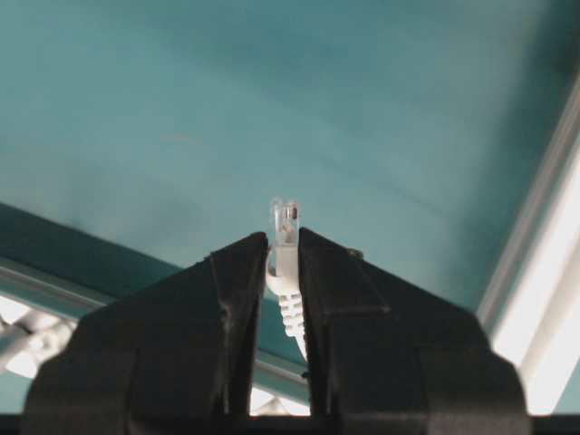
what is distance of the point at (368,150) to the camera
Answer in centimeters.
22.4 centimeters
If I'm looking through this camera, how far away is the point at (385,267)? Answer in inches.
9.1 inches
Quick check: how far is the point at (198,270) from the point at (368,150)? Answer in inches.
5.1 inches
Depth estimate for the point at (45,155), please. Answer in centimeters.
23.1 centimeters
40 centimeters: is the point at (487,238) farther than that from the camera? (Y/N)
N
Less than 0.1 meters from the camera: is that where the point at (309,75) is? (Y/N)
N
